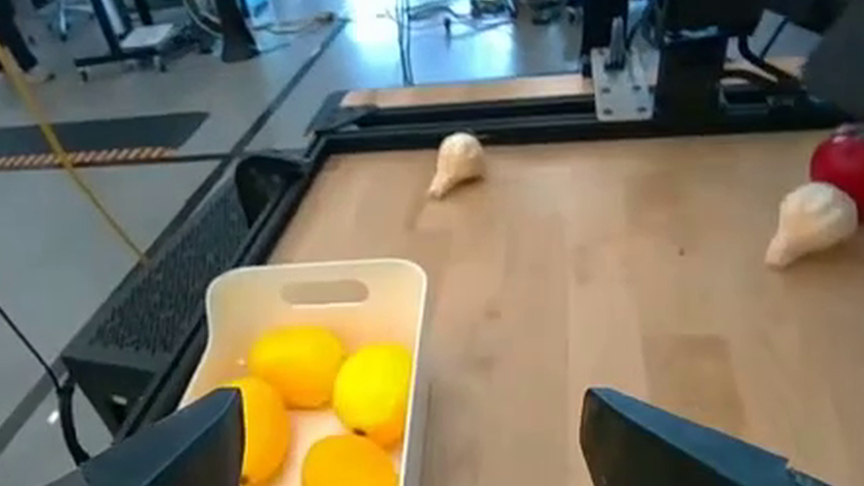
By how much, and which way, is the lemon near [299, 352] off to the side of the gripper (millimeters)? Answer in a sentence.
For the fingers to line up with the lemon near [299, 352], the hand should shift 50 millimeters left.
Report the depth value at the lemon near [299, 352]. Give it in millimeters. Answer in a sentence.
The distance from the camera to the lemon near [299, 352] is 390 millimeters.
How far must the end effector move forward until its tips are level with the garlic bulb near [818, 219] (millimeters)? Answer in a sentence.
Measured along the approach axis, the fingertips are short of the garlic bulb near [818, 219] by 323 millimeters.
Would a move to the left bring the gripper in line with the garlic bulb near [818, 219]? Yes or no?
No.
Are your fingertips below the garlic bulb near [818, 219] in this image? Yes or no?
Yes.
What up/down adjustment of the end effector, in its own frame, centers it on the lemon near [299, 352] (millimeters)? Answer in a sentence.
In the gripper's own frame, the vertical correction needed to align with the lemon near [299, 352] is 98 millimeters down.
